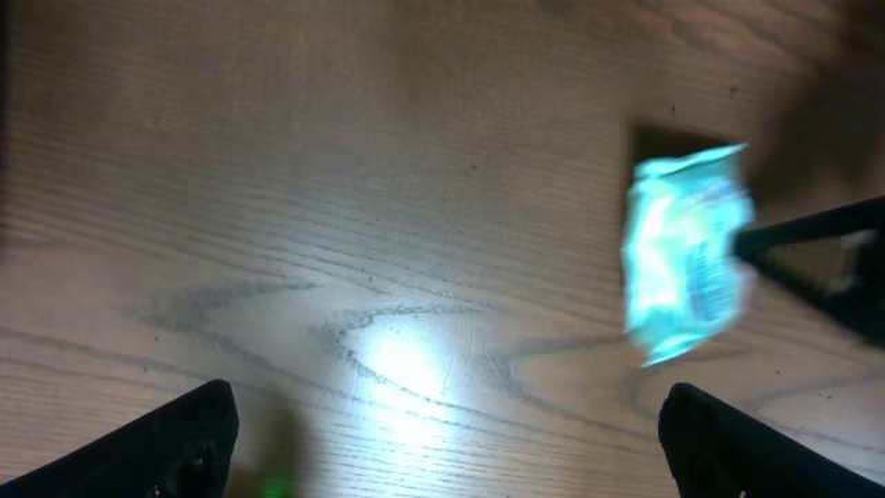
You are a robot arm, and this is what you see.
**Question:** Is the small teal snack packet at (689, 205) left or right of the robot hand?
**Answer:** For the small teal snack packet at (689, 205), it's right.

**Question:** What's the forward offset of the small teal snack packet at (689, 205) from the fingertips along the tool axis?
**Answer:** Approx. 19.2 centimeters.

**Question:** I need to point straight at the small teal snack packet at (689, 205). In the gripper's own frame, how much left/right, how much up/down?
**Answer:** The alignment correction needed for the small teal snack packet at (689, 205) in the tool frame is 15.2 centimeters to the right and 2.6 centimeters down.

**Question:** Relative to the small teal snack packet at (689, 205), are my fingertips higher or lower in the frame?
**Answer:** In the frame, the fingertips appear lower than the small teal snack packet at (689, 205).

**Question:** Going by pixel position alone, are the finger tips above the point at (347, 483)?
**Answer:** Yes.

